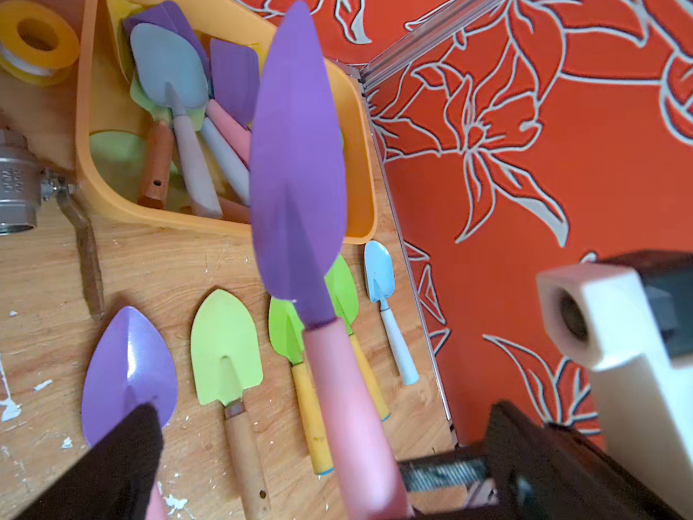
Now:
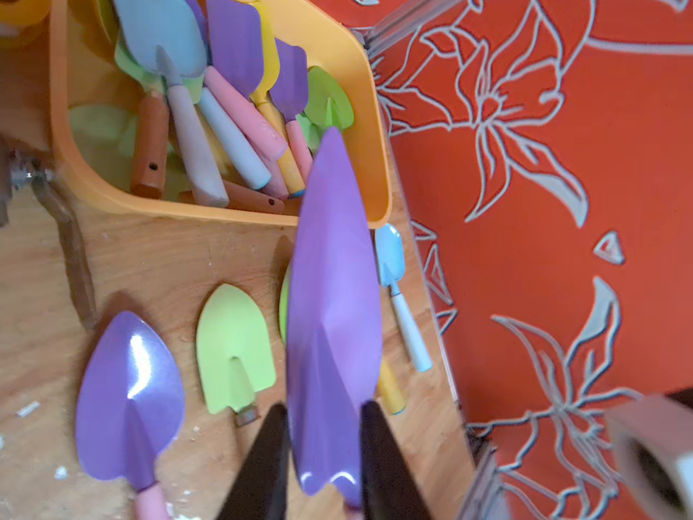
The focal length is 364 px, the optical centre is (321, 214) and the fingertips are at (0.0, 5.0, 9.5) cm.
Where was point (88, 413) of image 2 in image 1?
[92, 392]
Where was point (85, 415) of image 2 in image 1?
[89, 393]
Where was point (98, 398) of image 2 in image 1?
[101, 380]
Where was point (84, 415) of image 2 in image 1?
[89, 393]
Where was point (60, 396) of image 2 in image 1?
[70, 376]
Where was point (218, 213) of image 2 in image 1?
[213, 225]
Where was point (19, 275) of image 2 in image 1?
[42, 271]
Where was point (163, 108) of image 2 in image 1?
[169, 134]
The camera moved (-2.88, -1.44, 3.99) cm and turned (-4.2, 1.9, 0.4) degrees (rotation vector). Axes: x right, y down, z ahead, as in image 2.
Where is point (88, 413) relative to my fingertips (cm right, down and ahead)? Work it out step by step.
Match in image 1: (92, 392)
Lens distortion: small
Without the rotation = (92, 392) rotated by (4.2, -1.9, -0.4) degrees = (84, 365)
Disparity in y = 365 - 413 = -48 px
Pixels from centre = 365 - 214 = 151 px
Depth = (focal length × move down - pixels from centre × move ahead) / disparity = (364 × (-1.44) - 151 × 3.99) / (-48) = (-524.16 - 602.49) / (-48) = -1126.65 / (-48) = 23.5 cm
Right of the camera ≈ -15.1 cm
Down from the camera ≈ 12.1 cm
From the fingertips = (right, down, depth) - fingertips = (-15.1, 12.1, 23.5) - (0.0, 5.0, 9.5) = (-15.1, 7.1, 14.0) cm
Between the fingers? no
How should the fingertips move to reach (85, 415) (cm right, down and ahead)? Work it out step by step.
Match in image 1: (89, 393)
Lens distortion: small
Without the rotation = (89, 393) rotated by (4.2, -1.9, -0.4) degrees = (81, 366)
Disparity in y = 366 - 415 = -49 px
Pixels from centre = 366 - 214 = 152 px
Depth = (focal length × move down - pixels from centre × move ahead) / disparity = (364 × (-1.44) - 152 × 3.99) / (-49) = (-524.16 - 606.48) / (-49) = -1130.64 / (-49) = 23.1 cm
Right of the camera ≈ -15.0 cm
Down from the camera ≈ 12.0 cm
From the fingertips = (right, down, depth) - fingertips = (-15.0, 12.0, 23.1) - (0.0, 5.0, 9.5) = (-15.0, 7.0, 13.6) cm
Between the fingers? no
